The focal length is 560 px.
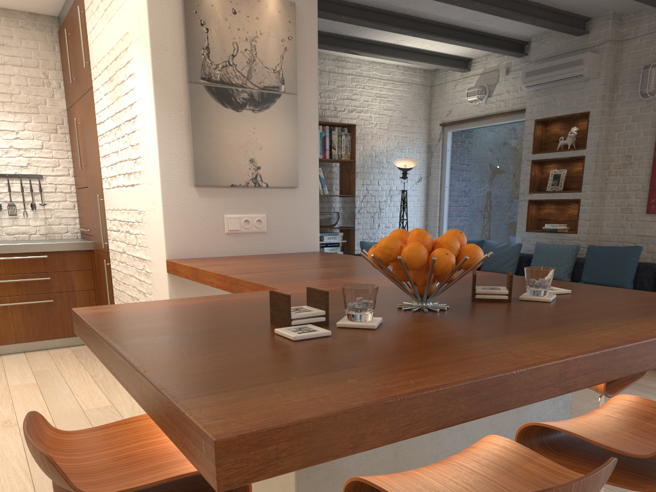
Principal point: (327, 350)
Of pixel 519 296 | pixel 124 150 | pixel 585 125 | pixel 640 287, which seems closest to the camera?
pixel 519 296

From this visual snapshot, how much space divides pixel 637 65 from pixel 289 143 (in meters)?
4.26

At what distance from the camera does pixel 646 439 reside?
1.34 metres

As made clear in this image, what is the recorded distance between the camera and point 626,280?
208 inches

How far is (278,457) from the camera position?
75 cm

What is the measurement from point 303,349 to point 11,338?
4375mm

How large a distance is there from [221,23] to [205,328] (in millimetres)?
2353

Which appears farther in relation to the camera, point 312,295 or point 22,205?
point 22,205

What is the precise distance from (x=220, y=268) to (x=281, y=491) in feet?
5.07

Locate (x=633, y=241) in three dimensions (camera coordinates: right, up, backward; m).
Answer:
(3.17, 1.13, -5.78)

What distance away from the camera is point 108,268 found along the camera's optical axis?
14.6 ft

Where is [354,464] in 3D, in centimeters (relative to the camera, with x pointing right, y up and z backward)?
(6, -28, -136)

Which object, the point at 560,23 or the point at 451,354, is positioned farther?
the point at 560,23

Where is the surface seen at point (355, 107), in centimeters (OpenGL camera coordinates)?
(36, 317, -730)

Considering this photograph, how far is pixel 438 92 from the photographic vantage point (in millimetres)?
7786

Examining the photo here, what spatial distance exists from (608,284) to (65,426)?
16.0ft

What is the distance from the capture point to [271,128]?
127 inches

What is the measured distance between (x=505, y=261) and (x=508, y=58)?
99.4 inches

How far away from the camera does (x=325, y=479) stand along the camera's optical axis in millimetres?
1322

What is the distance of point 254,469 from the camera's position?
2.41ft

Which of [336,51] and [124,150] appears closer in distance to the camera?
[124,150]

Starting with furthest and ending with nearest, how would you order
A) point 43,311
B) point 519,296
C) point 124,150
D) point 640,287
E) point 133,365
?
point 640,287 > point 43,311 > point 124,150 > point 519,296 > point 133,365

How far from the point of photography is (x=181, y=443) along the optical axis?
82cm
